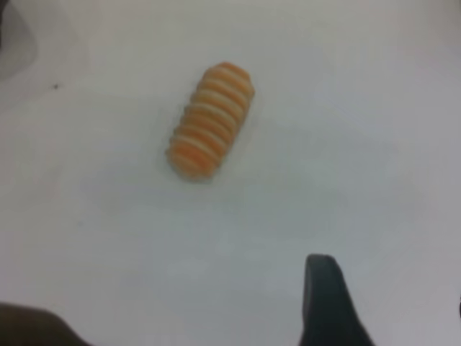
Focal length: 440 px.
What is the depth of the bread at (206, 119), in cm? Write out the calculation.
Physical span ≈ 6.3 cm
Edge pixels: (184, 109), (237, 134)
Span in pixels = sqrt((237 - 184)^2 + (134 - 109)^2) = 59 px
Depth = focal length * physical span / span in pixels = 440 * 6.3 / 59 = 47.0 cm
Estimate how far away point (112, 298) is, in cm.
41.3
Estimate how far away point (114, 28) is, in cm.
56.1
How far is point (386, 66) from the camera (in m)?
0.571
